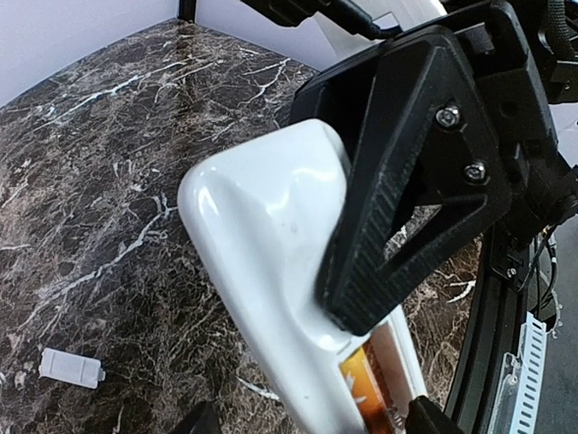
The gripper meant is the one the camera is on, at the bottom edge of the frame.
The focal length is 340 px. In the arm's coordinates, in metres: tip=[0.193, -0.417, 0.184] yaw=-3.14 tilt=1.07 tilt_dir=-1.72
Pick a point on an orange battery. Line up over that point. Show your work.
Orange battery: at (361, 371)
Going straight down, the gripper lands at: (314, 416)
Error right in the image ~ 0.010 m
Error up in the image ~ 0.012 m
Image right, in the arm's axes = (cos(yaw), sin(yaw)) = (cos(-3.14), sin(-3.14)) = (-1.000, -0.002)
Image up, in the arm's axes = (-sin(yaw), cos(yaw)) = (0.002, -1.000)
Move = error right * image right + error up * image up = 0.010 * (-1.000, -0.002) + 0.012 * (0.002, -1.000) = (-0.010, -0.012) m
Target = tip + move = (0.193, -0.417) + (-0.010, -0.012) = (0.183, -0.429) m
Length of the move = sqrt((-0.010)**2 + (-0.012)**2) = 0.016 m
Lined up before moving (within 0.02 m)? 0.016 < 0.02, so yes
